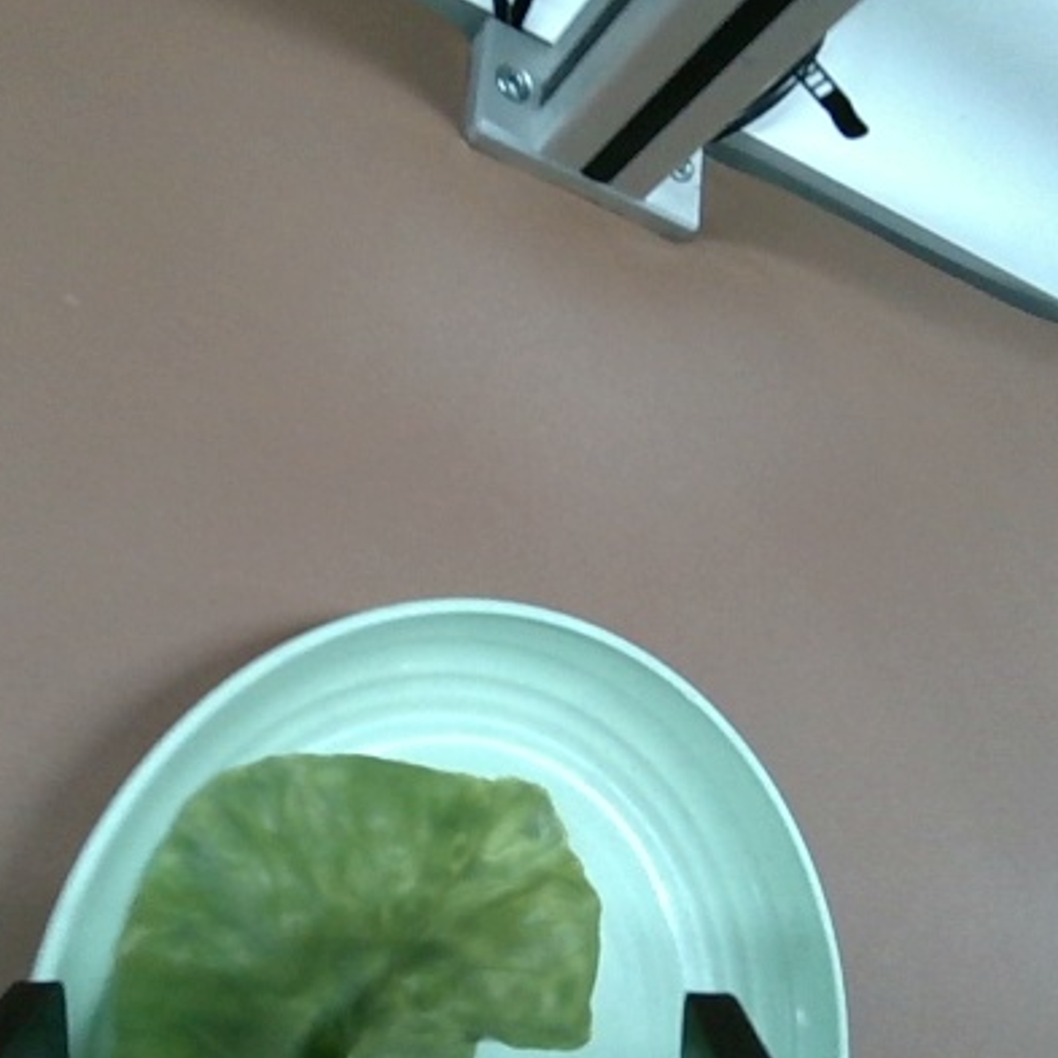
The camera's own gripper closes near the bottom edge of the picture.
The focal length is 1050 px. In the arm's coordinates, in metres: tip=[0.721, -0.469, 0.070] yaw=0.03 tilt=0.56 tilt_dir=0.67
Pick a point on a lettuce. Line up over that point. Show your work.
Lettuce: at (345, 919)
Going straight down, the gripper lands at: (293, 1016)
Offset right in the picture ≈ 0.011 m
Offset up in the picture ≈ 0.019 m
Picture right, in the arm's axes = (cos(yaw), sin(yaw)) = (cos(0.03), sin(0.03)) = (1.000, 0.030)
Picture up, in the arm's axes = (-sin(yaw), cos(yaw)) = (-0.030, 1.000)
Move = offset right × picture right + offset up × picture up = 0.011 × (1.000, 0.030) + 0.019 × (-0.030, 1.000) = (0.010, 0.019) m
New position = tip + move = (0.721, -0.469) + (0.010, 0.019) = (0.731, -0.450) m
Distance to move = √(0.010² + 0.019²) = 0.021 m
Already lined up (within 0.02 m)? 0.021 ≥ 0.02, so no
